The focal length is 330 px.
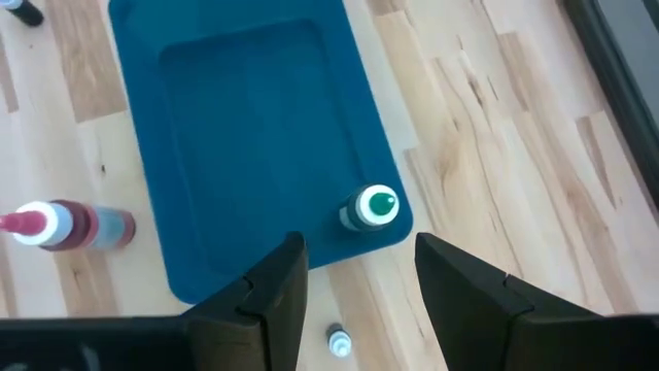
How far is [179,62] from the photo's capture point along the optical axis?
0.33 m

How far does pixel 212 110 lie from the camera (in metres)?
0.33

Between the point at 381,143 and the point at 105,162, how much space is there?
254 millimetres

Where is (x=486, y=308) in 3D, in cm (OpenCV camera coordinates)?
(3.1, 2.4, 6.6)

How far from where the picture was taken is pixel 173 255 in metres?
0.25

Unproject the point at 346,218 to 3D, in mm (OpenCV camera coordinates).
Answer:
(13, 25, 273)

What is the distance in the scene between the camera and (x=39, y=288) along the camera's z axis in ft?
0.94

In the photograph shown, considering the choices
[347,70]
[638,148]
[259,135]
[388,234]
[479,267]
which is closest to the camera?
[479,267]

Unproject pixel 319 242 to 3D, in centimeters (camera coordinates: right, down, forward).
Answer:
(-1.1, 5.2, 31.8)

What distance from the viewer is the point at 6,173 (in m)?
0.30

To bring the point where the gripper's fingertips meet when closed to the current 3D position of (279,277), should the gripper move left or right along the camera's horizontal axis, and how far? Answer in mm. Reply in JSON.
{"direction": "left", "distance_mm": 22}

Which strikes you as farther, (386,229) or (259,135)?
(259,135)

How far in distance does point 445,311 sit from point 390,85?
303mm

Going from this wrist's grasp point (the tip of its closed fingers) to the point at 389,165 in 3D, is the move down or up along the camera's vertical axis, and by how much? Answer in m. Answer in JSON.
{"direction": "up", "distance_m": 0.037}

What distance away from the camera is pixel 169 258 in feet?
0.79

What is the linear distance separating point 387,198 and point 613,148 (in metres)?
0.31

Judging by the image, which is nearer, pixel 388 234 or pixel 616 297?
pixel 388 234

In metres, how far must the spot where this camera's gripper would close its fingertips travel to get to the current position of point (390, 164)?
0.17

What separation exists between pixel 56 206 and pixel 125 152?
0.11m

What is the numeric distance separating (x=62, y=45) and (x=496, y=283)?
41.8cm

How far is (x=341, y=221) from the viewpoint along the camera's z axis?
0.967 ft

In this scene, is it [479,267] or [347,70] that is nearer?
[479,267]

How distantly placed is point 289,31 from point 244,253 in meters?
0.23

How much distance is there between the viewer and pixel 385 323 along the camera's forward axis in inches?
12.38

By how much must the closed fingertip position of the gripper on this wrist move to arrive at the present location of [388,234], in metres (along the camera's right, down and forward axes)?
(0.035, 0.018, 0.155)

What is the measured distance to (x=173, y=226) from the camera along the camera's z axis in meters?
0.26

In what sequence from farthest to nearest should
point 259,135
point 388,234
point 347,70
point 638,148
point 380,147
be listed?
point 638,148 > point 259,135 > point 347,70 > point 380,147 > point 388,234
